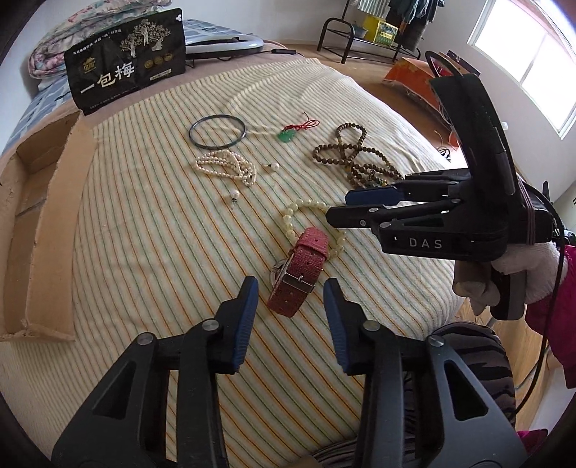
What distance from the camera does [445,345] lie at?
5.8cm

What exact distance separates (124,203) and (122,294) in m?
0.09

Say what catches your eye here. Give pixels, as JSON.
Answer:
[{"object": "black bag", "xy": [126, 59]}]

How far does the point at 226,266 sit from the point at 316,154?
160 mm

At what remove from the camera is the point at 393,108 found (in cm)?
113.0

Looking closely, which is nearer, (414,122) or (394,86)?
(414,122)

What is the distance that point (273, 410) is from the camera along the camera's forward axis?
0.12 meters

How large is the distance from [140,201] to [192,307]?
0.12m

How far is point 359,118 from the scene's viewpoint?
1.054 feet

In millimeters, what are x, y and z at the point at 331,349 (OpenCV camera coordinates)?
(32, 93, 149)

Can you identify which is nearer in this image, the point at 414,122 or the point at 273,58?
the point at 273,58

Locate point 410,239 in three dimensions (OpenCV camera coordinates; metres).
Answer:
(0.069, 0.007, 0.112)

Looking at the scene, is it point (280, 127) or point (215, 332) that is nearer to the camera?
point (215, 332)

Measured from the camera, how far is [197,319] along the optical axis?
143 millimetres

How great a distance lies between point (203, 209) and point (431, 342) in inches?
7.48

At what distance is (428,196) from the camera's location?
0.552 ft

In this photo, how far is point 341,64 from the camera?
4.628 feet

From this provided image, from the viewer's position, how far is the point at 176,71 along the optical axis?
318 millimetres
